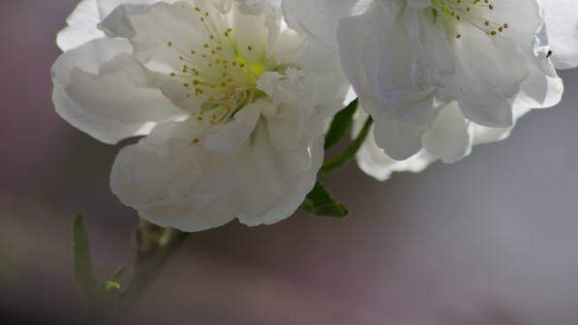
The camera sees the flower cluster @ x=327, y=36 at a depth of 15 centimetres.
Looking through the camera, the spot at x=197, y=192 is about 15 centimetres away.
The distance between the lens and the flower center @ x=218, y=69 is 16 centimetres.
